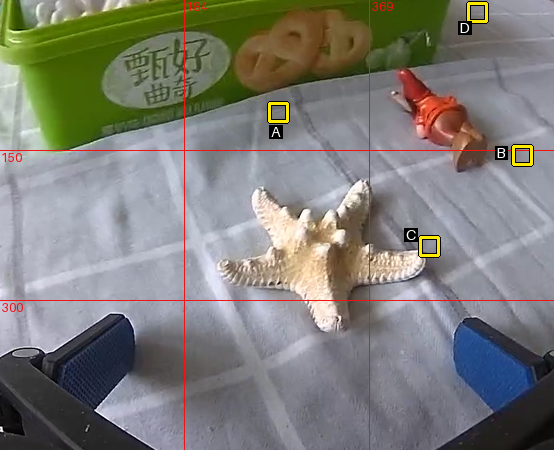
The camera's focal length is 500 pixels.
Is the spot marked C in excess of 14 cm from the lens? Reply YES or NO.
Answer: YES
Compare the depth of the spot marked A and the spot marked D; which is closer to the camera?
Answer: spot marked A
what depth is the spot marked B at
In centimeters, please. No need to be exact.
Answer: 23
